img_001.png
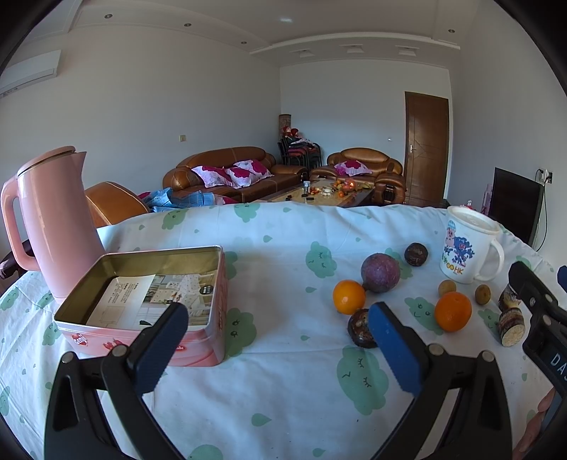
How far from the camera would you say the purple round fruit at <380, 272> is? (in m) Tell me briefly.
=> That's 0.23 metres.
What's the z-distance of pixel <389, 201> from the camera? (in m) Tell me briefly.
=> Around 2.86 metres.
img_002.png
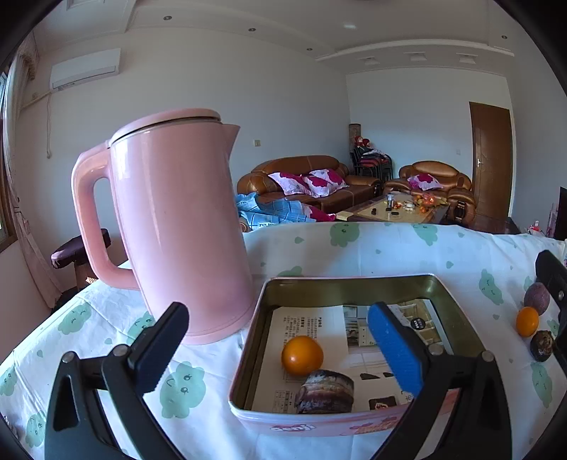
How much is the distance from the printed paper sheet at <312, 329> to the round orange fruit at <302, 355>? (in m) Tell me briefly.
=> My estimate is 0.06 metres.
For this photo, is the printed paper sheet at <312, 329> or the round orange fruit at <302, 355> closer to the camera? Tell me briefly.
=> The round orange fruit.
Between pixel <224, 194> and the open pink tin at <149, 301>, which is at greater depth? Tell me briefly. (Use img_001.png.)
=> Pixel <224, 194> lies farther out.
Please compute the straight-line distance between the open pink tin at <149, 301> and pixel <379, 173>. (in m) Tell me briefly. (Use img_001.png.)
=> 3.64 metres or so.
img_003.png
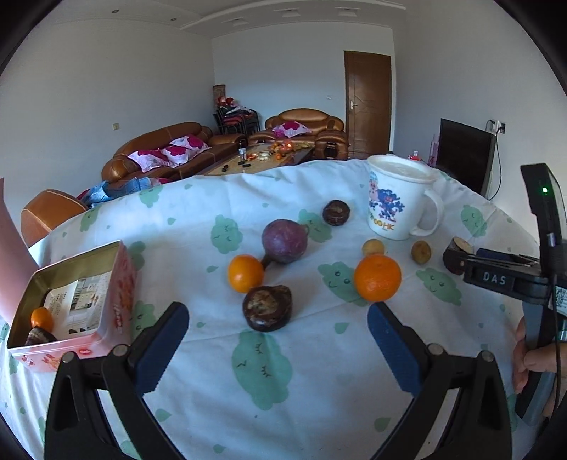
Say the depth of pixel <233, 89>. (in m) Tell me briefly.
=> Looks like 3.56 metres.
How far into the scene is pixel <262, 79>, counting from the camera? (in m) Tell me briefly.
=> 3.35 metres, roughly.
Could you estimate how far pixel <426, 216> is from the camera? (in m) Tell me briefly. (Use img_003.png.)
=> 0.29 metres, roughly.
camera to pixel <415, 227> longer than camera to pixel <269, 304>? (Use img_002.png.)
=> yes
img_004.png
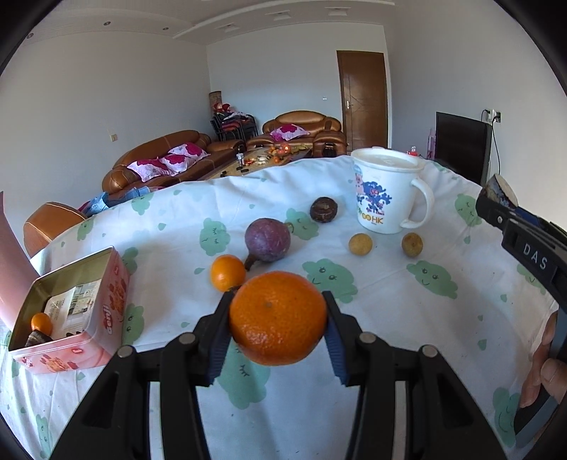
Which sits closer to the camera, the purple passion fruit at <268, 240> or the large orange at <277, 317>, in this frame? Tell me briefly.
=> The large orange, I think.
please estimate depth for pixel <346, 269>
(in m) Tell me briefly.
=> 0.22 metres from the camera.
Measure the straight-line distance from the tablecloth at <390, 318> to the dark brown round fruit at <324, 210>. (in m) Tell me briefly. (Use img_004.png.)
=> roughly 0.17 metres
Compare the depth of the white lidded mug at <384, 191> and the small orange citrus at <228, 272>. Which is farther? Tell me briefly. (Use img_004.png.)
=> The white lidded mug is the more distant one.
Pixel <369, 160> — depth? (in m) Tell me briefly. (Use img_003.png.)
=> Looks like 0.26 metres.
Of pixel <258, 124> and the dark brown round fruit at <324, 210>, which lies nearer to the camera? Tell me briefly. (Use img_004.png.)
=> The dark brown round fruit at <324, 210> sits closer.
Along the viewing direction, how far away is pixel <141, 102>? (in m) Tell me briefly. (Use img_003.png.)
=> 2.12 metres from the camera.
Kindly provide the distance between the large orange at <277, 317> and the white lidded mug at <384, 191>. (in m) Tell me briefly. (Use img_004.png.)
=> They're about 0.21 metres apart.
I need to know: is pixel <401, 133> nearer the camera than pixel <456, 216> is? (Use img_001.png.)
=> no
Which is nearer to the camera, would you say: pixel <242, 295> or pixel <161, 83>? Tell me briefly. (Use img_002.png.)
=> That would be pixel <242, 295>.
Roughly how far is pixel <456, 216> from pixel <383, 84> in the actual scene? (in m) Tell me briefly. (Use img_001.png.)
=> 4.35 metres or so.
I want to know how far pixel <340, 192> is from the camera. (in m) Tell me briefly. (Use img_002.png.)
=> Close to 2.63 metres.
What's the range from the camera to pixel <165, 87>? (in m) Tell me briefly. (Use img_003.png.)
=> Somewhere near 2.43 metres.
